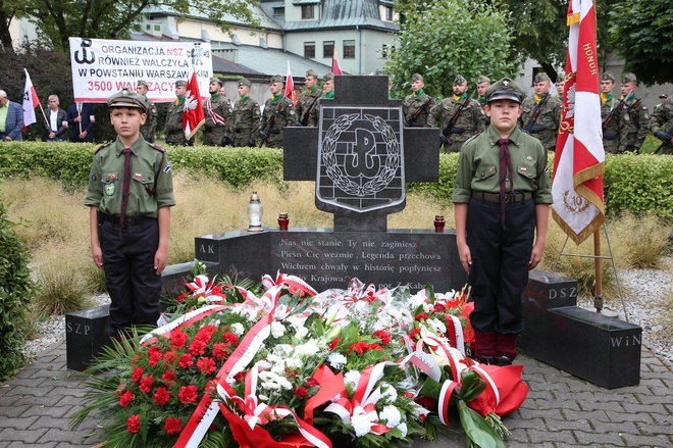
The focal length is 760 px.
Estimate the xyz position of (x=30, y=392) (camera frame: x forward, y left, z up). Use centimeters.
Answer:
(501, 202, -111)

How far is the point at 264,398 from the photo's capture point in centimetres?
380

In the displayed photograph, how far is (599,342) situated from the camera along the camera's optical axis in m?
5.08

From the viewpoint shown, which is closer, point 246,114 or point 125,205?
point 125,205

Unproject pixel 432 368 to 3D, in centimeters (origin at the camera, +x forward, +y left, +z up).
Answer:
(436, -56, -84)

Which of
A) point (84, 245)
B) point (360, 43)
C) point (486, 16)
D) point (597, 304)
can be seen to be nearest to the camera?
point (597, 304)

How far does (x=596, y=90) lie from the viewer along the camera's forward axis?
575 centimetres

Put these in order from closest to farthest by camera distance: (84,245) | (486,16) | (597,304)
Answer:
(597,304), (84,245), (486,16)

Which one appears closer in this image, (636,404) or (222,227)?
(636,404)

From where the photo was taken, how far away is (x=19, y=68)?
21603 millimetres

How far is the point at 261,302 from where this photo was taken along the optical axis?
4908 mm

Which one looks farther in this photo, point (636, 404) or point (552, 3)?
point (552, 3)

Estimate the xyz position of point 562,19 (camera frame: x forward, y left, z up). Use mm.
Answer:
(28520, -8517, 7688)

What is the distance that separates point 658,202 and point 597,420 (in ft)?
18.5

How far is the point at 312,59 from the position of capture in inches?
2376

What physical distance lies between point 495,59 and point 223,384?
13.2 m

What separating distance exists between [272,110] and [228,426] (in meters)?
12.7

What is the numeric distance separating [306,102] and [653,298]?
980 centimetres

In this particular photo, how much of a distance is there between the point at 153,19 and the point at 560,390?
50.0 metres

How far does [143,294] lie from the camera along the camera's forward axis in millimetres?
5164

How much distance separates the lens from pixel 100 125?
2280 centimetres

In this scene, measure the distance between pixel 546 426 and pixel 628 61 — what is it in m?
13.7

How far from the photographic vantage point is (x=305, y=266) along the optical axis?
6.70 m
